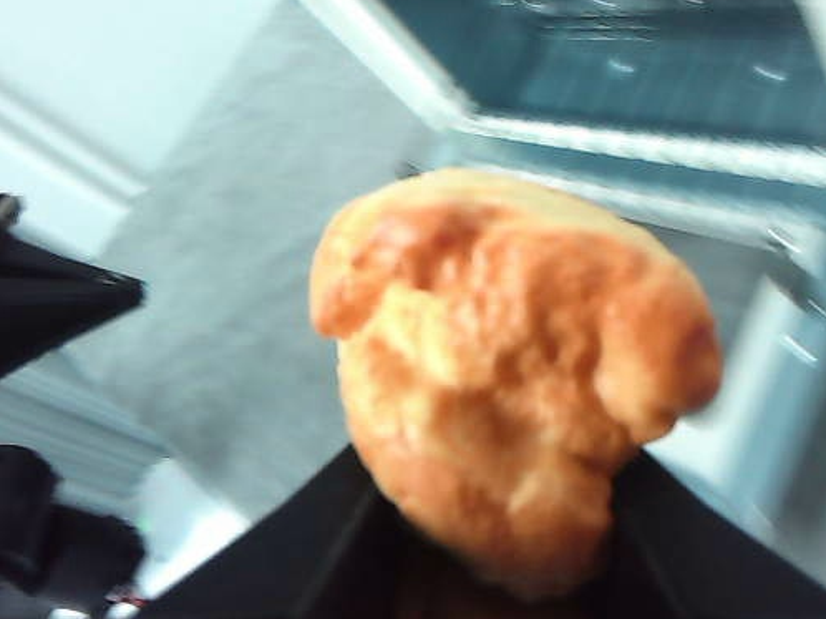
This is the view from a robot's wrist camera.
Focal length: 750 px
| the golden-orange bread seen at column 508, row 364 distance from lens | 7.9 centimetres |
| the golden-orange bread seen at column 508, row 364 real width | 4.4 centimetres |
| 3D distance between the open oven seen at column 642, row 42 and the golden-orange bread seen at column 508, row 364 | 43.4 centimetres |
